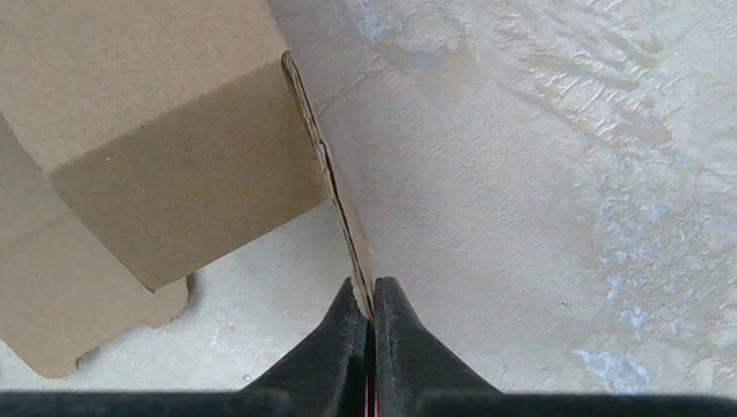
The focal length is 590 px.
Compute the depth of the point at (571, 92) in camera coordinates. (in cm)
About 20.1cm
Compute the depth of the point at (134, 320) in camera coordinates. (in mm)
About 204mm
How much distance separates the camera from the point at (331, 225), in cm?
About 20.3cm
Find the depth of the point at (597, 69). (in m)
About 0.200m
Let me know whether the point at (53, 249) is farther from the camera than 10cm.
Yep
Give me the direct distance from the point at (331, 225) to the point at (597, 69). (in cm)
About 10.5cm
